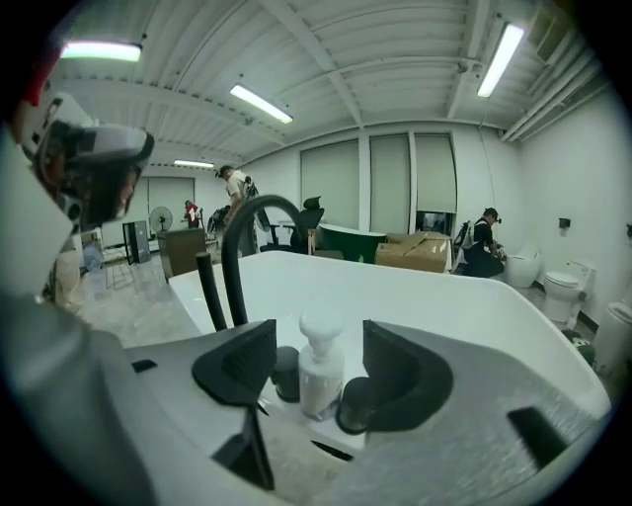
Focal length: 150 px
Q: What's the depth to point x=220, y=160?
A: 3.82 m.
Q: What's the depth to point x=227, y=254?
A: 0.19 m.
Q: What's the depth to point x=402, y=223?
A: 2.72 m.
Q: What's the depth to point x=254, y=166?
A: 4.45 m.
Q: What's the depth to point x=380, y=202?
A: 2.85 m.
Q: What's the depth to point x=284, y=265?
A: 0.93 m.
